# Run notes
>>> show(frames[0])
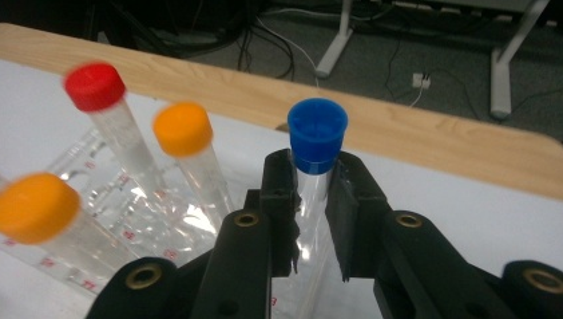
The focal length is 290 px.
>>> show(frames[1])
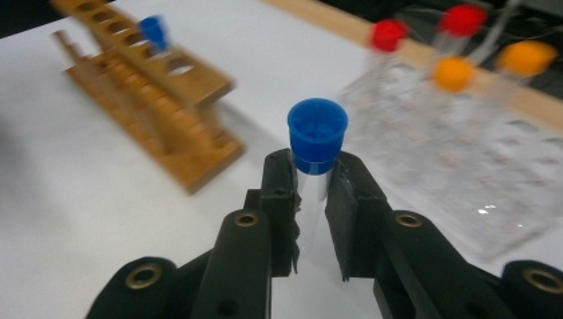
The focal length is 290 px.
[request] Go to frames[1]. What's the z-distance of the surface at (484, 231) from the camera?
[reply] 231 millimetres
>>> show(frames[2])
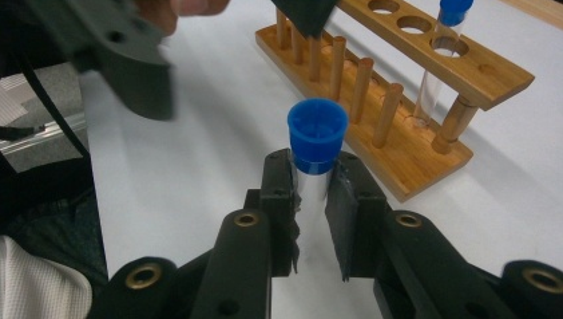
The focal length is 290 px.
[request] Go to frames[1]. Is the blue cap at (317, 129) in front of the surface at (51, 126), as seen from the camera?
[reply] Yes
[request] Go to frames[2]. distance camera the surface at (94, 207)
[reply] 321 millimetres
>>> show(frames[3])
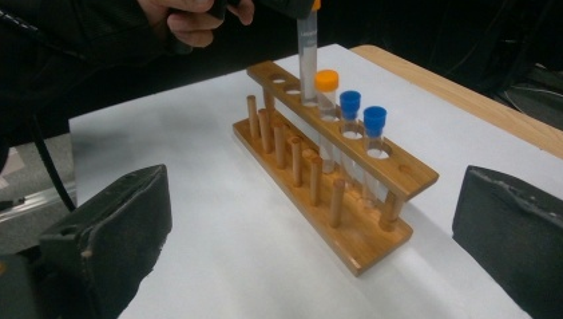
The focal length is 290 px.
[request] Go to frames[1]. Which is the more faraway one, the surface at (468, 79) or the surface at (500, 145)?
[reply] The surface at (500, 145)
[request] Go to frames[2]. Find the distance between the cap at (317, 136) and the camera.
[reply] 71 millimetres
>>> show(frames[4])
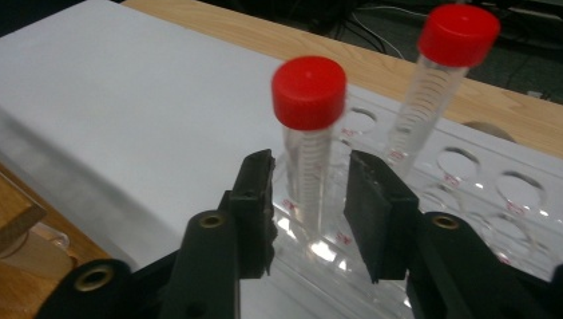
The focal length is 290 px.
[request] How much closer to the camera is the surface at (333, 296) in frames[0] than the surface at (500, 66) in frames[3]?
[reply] 1222 millimetres
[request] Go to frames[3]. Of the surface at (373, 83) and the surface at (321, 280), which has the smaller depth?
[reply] The surface at (321, 280)
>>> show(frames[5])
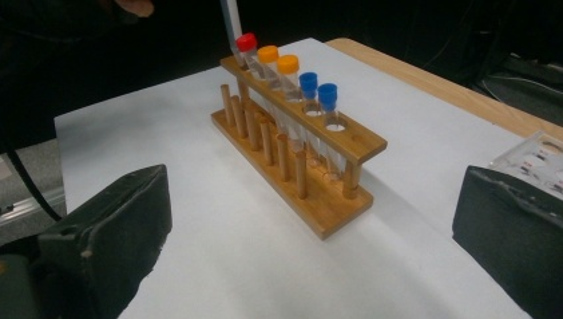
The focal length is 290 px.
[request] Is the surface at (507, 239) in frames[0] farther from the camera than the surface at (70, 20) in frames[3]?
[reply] No
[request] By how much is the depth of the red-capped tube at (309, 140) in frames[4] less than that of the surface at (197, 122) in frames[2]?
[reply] 185 millimetres
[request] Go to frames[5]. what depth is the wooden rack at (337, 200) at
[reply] 288 millimetres
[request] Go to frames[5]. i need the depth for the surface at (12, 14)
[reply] 285 millimetres
